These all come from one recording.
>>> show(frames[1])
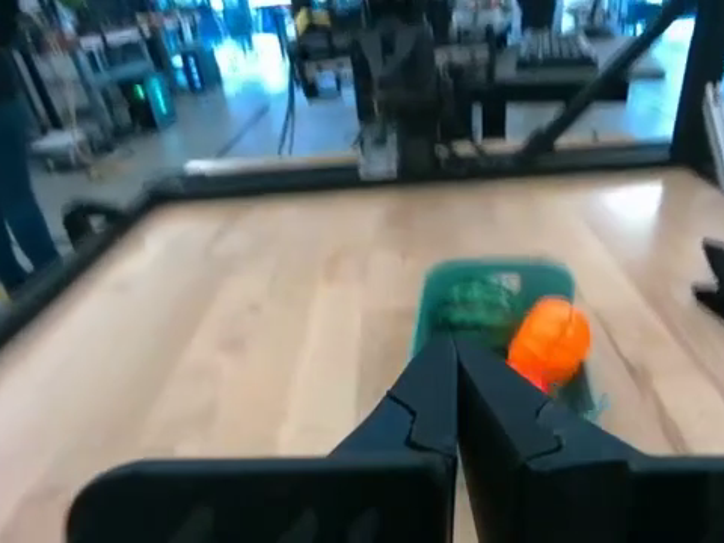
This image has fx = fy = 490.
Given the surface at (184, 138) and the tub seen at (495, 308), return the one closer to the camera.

The tub seen at (495, 308)

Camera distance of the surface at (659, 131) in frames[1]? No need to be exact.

70 centimeters

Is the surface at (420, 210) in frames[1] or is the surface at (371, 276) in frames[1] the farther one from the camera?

The surface at (420, 210) in frames[1]

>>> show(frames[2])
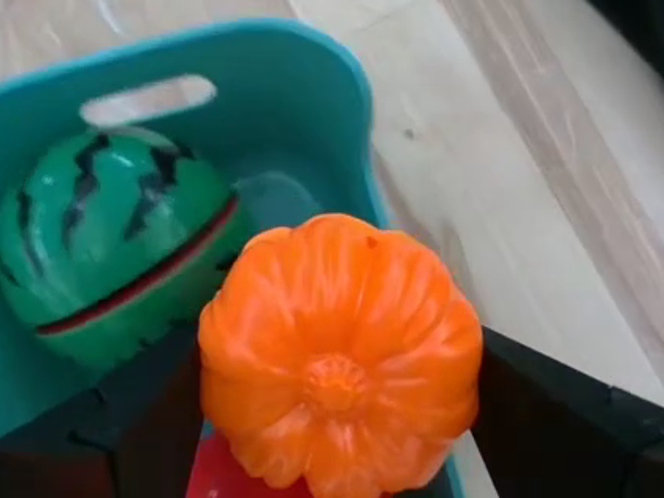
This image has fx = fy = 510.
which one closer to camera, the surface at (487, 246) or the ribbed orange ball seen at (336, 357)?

The ribbed orange ball seen at (336, 357)

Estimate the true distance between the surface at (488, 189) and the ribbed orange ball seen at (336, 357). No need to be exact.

10 centimeters

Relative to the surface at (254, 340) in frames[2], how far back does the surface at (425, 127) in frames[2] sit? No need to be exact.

9 centimeters

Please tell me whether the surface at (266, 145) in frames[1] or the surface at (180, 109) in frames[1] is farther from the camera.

The surface at (180, 109) in frames[1]

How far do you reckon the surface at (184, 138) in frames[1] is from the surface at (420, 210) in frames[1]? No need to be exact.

374 centimeters

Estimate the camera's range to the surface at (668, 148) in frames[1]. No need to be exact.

64 centimeters

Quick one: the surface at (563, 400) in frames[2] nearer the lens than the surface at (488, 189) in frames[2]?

Yes

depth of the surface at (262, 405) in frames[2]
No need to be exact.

8 centimeters

